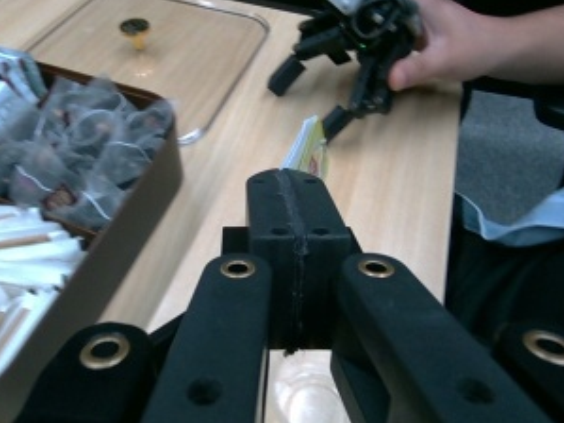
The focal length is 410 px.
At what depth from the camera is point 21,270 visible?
9.28 inches

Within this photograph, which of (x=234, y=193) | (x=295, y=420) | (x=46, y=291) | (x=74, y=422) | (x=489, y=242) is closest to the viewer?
(x=74, y=422)

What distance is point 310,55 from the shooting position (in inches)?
15.93

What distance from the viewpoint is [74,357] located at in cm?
5.8

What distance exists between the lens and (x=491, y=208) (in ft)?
3.795

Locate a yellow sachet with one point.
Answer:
(306, 144)

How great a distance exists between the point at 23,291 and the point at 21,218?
51 mm

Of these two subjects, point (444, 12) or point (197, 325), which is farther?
point (444, 12)

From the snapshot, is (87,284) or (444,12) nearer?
(87,284)

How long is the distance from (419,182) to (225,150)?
17.6cm

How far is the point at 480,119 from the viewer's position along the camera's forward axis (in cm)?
136.9

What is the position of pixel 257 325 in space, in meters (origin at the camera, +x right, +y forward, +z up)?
(-0.004, 0.063, -0.018)

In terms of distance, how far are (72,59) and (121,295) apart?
30.1cm

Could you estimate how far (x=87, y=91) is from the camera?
0.309 metres

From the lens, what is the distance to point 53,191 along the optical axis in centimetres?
25.6

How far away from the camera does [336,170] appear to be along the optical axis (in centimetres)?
37.1

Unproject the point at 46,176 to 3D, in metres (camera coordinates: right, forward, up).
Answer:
(-0.155, 0.258, 0.023)

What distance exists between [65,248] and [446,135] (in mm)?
351
